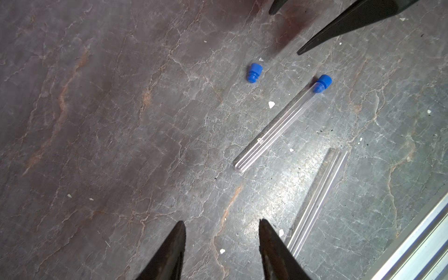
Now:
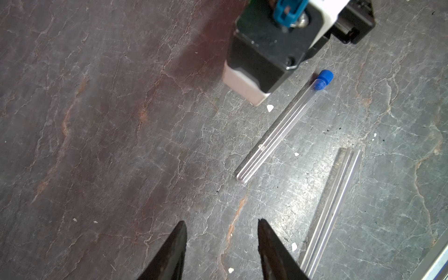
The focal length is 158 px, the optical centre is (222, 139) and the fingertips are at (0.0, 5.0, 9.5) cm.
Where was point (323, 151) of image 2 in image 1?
[315, 149]
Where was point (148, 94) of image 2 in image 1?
[154, 77]
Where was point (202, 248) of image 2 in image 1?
[197, 230]
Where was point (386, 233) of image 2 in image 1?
[360, 225]
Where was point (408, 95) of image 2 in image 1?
[392, 106]
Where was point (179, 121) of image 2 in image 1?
[183, 107]
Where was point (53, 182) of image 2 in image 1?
[47, 156]
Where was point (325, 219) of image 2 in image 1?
[311, 210]
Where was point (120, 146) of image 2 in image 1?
[121, 126]
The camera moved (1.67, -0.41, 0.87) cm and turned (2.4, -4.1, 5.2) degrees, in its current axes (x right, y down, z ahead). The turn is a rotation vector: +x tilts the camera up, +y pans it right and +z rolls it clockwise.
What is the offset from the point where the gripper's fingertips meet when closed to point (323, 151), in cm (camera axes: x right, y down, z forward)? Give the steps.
Match in image 1: (315, 149)
Lens distortion: small
Corrected for the turn = (315, 149) rotated by (-2.4, 4.1, -5.2) degrees = (332, 147)
Disparity in x = 332 - 323 = 9 px, too small to triangulate
Depth by eye: about 19.4 cm
Right of the camera = (x - centre x) * depth / focal length = (323 - 222) * 19.4 / 158 = 12.4 cm
Down from the camera = (y - centre y) * depth / focal length = (151 - 139) * 19.4 / 158 = 1.5 cm
From the fingertips = (right, down, depth) - fingertips = (12.4, 1.5, 19.4) - (0.0, 5.0, 9.5) = (12.4, -3.5, 9.9) cm
If I closed now, would that point be between the fingertips? no
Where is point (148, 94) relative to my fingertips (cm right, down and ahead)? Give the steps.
Match in image 1: (154, 77)
Lens distortion: small
Corrected for the turn = (154, 77) rotated by (-2.4, 4.1, -5.2) degrees = (163, 92)
Disparity in x = 163 - 148 = 15 px
Pixels from centre = 163 - 222 = -59 px
Depth = (focal length * move right - pixels from centre * move ahead) / disparity = (158 * 1.67 - (-59) * 0.87) / 15 = (263.86 - (-51.33)) / 15 = 315.19 / 15 = 21.0 cm
Right of the camera: about -9.9 cm
Down from the camera: about -5.6 cm
From the fingertips = (right, down, depth) - fingertips = (-9.9, -5.6, 21.0) - (0.0, 5.0, 9.5) = (-9.9, -10.6, 11.5) cm
If I closed now, would that point be between the fingertips? no
